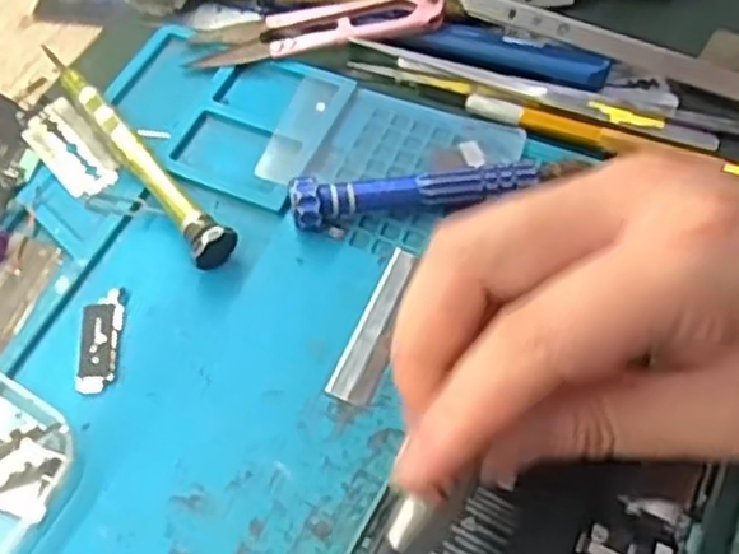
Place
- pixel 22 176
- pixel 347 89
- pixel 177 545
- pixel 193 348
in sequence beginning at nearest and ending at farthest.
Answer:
1. pixel 177 545
2. pixel 193 348
3. pixel 22 176
4. pixel 347 89

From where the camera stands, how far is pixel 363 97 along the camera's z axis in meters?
0.330

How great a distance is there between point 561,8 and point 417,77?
0.238 ft

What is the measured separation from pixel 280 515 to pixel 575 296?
4.07 inches

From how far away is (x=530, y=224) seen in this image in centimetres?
21.4

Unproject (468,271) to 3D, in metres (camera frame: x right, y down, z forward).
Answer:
(0.023, -0.002, 0.215)

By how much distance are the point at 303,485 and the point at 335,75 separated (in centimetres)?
15.8

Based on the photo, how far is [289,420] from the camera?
26.1 cm

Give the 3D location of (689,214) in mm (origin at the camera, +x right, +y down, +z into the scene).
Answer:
(68, -14, 199)

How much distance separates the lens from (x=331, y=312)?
280 mm

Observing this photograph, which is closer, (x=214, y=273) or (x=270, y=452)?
(x=270, y=452)

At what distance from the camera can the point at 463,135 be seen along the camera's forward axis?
1.058 feet

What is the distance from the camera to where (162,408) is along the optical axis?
0.261 meters

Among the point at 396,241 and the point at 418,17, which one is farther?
the point at 418,17

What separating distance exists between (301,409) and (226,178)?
90mm

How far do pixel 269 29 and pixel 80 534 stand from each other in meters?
0.202

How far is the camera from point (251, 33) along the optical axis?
342mm

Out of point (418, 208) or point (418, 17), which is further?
point (418, 17)

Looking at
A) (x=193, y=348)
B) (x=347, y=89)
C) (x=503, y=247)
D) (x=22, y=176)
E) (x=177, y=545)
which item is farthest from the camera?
(x=347, y=89)

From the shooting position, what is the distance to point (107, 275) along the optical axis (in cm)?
28.3

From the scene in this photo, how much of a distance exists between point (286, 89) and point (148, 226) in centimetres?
7.9

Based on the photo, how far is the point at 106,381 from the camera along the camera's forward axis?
0.262 meters

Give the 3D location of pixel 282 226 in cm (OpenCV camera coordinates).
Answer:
(-3.0, -1.7, 29.7)
